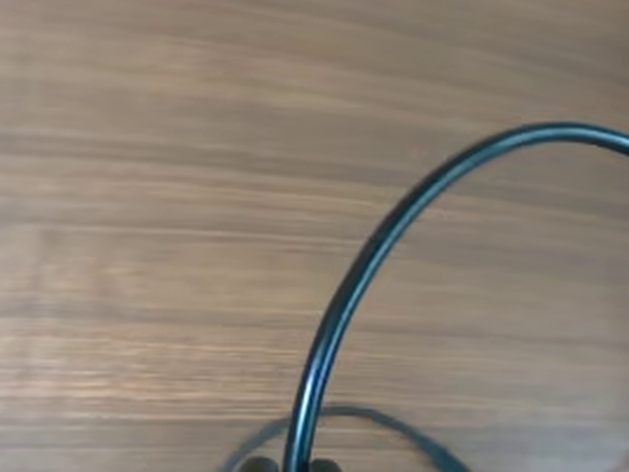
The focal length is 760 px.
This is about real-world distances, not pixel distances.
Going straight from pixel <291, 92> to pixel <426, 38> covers 128 mm.
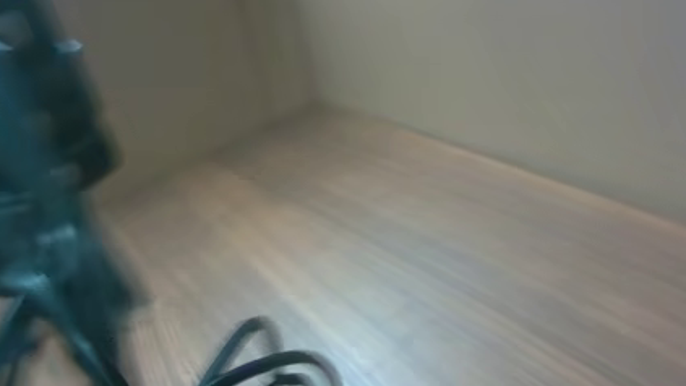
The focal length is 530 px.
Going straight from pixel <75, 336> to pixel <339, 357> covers 447 mm.
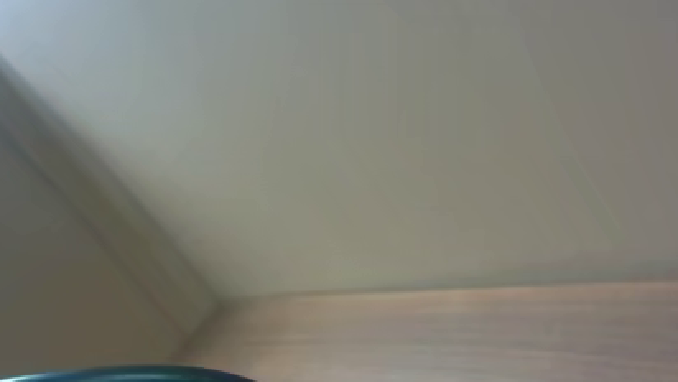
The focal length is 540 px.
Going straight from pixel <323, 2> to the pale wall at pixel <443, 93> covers 153 mm.
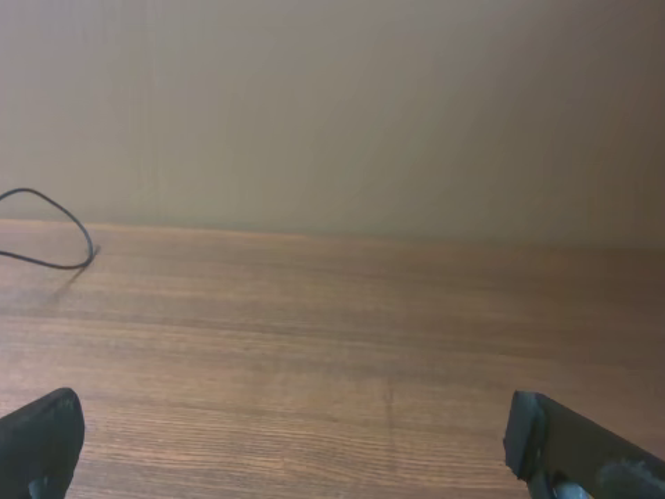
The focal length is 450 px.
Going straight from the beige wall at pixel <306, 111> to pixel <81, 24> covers 294 mm.
